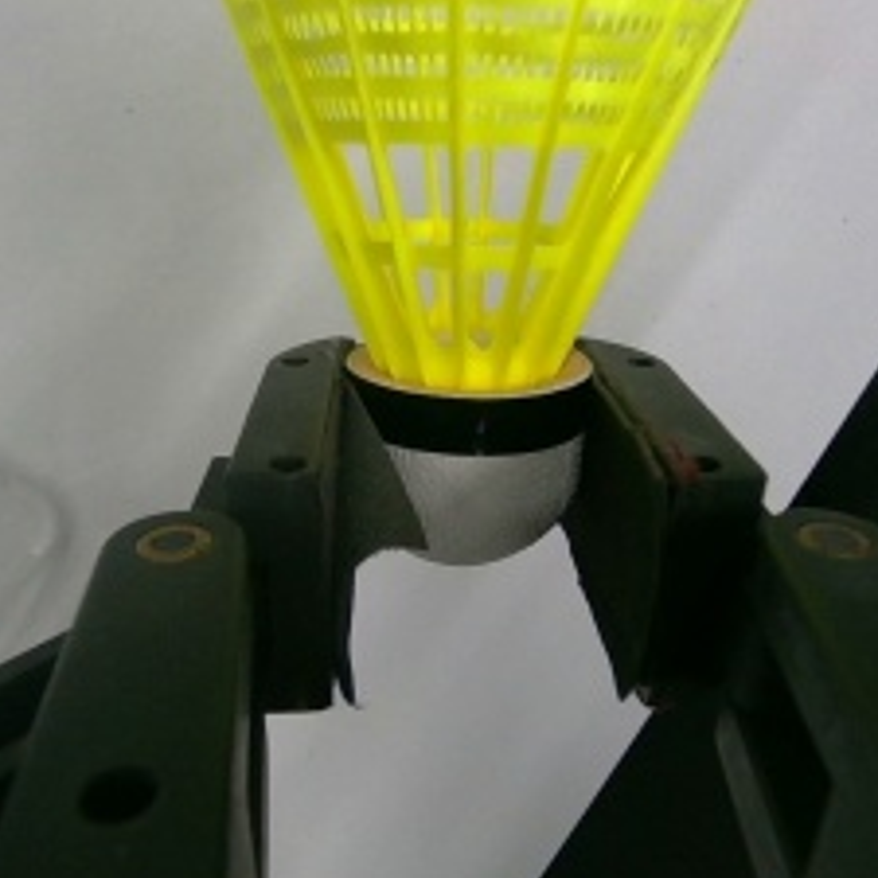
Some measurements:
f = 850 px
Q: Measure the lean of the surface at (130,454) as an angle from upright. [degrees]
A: About 90 deg.
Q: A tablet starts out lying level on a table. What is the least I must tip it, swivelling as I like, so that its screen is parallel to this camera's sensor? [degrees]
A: About 16 deg.
